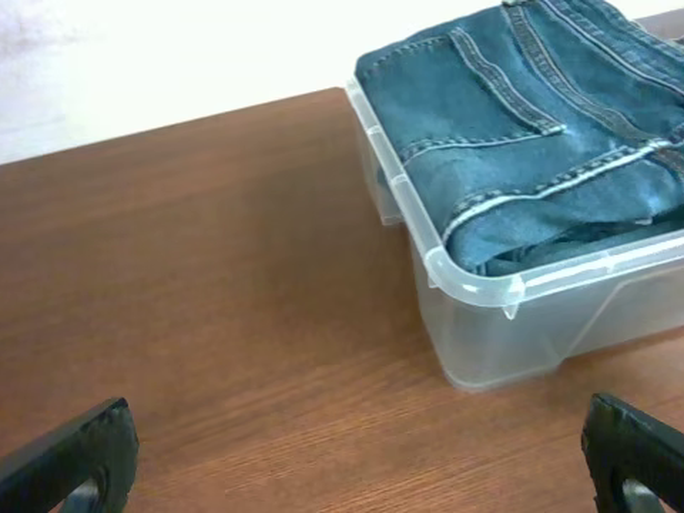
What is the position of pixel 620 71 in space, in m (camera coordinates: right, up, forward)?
(0.181, 0.120, 0.290)

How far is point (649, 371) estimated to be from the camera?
29.8 cm

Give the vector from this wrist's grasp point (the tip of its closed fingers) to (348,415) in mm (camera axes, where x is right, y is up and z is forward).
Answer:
(1, -71, 210)

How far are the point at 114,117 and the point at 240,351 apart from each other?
0.372m

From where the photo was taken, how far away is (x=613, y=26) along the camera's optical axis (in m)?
0.315

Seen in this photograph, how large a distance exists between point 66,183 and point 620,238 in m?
0.543

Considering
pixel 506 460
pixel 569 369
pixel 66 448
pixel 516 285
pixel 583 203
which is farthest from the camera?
pixel 569 369

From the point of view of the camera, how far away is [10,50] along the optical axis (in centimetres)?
48.8

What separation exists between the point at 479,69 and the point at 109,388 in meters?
0.350

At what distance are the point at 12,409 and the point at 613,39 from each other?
1.632 feet

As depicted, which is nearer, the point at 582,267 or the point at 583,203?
the point at 582,267

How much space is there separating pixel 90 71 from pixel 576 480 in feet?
1.939

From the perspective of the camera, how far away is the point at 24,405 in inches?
13.47

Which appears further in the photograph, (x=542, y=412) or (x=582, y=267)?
(x=542, y=412)

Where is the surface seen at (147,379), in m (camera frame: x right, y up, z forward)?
(-0.142, -0.090, 0.343)

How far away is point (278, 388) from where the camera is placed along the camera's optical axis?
12.80 inches

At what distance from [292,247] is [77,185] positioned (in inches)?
10.90

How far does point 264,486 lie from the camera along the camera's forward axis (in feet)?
0.927

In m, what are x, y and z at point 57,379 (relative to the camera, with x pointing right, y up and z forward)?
(-0.212, -0.092, 0.354)

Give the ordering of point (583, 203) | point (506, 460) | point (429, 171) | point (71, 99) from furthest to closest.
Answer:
point (71, 99), point (506, 460), point (429, 171), point (583, 203)

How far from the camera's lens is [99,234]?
0.459m

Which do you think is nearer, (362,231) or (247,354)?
(247,354)

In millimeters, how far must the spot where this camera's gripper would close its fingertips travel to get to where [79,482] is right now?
50

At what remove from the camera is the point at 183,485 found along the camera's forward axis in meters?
0.289

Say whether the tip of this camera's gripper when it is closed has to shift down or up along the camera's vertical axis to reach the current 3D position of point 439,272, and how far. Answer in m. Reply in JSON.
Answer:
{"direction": "up", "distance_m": 0.026}

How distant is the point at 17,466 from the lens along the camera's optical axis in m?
0.068

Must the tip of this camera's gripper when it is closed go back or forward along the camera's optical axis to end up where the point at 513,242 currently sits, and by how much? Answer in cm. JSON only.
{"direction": "forward", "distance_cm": 12.0}
